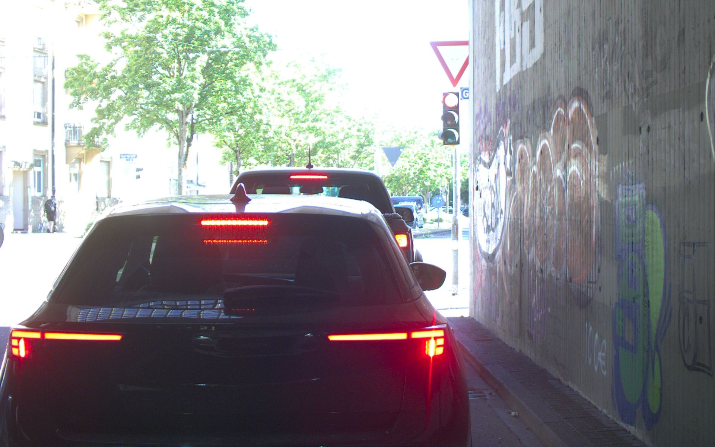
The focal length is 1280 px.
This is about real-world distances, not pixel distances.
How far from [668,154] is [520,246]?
18.4 ft

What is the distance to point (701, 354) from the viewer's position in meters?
6.41

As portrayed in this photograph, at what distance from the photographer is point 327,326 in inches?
173

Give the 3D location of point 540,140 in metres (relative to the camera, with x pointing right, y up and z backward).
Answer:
(1.66, 0.70, -11.46)

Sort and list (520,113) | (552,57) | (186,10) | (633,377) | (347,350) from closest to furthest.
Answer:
(347,350), (633,377), (552,57), (520,113), (186,10)

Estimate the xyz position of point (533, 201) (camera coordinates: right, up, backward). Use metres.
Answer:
(1.65, 0.16, -11.78)

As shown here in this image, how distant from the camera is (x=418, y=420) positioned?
451 centimetres

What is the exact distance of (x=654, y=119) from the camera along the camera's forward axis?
7.38 metres

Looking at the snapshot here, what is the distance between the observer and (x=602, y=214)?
8.83 meters

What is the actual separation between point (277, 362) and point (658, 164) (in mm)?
3690

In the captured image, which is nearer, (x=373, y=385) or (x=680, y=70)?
(x=373, y=385)

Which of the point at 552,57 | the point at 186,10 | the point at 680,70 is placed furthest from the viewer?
the point at 186,10

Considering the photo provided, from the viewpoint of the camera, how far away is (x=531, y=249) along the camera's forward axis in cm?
1189

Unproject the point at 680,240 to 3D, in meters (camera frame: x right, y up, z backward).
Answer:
(1.74, -0.11, -6.81)

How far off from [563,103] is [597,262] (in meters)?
1.81

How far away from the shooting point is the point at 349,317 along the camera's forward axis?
14.8 ft

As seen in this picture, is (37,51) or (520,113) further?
(37,51)

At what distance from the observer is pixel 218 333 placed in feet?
14.3

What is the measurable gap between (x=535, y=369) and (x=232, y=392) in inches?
277

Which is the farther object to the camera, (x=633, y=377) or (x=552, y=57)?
(x=552, y=57)

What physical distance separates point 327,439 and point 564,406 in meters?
4.96

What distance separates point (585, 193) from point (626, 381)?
5.83 ft

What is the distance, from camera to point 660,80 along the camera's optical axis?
7.23m
